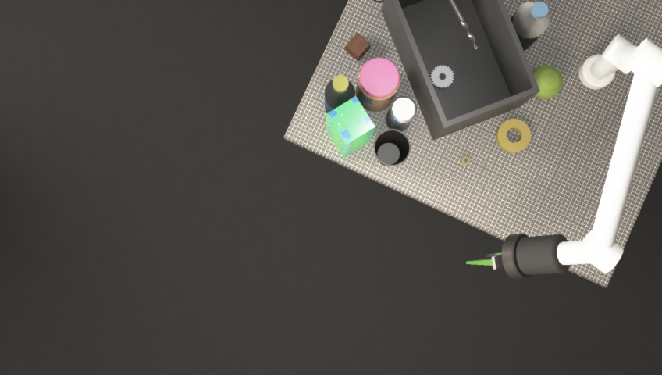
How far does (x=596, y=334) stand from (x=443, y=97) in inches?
43.02

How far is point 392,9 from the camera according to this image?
1.66 m

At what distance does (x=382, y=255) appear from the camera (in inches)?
98.18

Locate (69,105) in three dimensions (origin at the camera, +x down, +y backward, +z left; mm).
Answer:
(-250, -2530, 794)

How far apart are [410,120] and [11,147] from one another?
142.7 centimetres

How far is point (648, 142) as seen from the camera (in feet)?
5.80

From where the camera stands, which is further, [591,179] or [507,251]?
[591,179]

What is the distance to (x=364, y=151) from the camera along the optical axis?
176.5 cm

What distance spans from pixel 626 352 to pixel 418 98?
121.1 cm

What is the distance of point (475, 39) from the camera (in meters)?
1.78

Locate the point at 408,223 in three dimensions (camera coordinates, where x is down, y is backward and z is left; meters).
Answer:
(0.107, -2.503, -0.234)

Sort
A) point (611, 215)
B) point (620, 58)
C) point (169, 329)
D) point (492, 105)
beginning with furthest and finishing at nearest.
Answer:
1. point (169, 329)
2. point (492, 105)
3. point (620, 58)
4. point (611, 215)

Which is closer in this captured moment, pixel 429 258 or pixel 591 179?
pixel 591 179

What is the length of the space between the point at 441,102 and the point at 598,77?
0.33 m

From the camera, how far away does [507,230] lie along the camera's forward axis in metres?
1.75

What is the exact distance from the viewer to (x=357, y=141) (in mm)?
1617

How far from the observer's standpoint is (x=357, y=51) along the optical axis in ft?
5.72
